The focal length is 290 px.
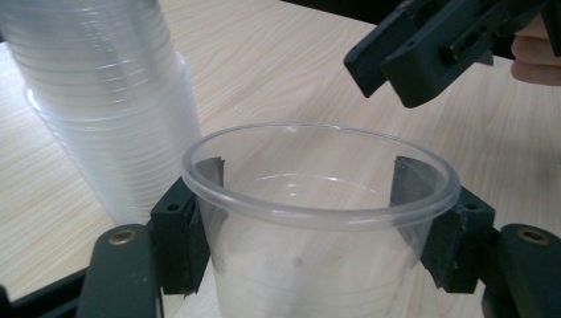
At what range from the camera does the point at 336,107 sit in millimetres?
285

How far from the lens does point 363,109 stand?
0.936 ft

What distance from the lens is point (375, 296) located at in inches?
2.65

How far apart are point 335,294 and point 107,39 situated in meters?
0.117

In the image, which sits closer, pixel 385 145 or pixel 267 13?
pixel 385 145

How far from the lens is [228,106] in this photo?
0.280 metres

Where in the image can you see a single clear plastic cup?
[318,232]

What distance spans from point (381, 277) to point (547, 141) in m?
0.301

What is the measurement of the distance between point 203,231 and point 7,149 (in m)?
0.249

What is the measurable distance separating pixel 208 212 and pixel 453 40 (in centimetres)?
10.4

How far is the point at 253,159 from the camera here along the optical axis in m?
0.120

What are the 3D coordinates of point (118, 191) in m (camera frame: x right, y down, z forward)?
(-0.088, 0.017, 0.155)

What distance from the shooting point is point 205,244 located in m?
0.082

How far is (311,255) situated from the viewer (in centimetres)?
6.1

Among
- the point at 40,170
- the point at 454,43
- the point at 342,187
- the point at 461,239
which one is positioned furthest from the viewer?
the point at 40,170

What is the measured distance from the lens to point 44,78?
112 millimetres

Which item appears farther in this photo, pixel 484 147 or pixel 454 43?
pixel 484 147

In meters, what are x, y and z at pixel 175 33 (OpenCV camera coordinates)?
(-0.145, -0.172, 0.392)
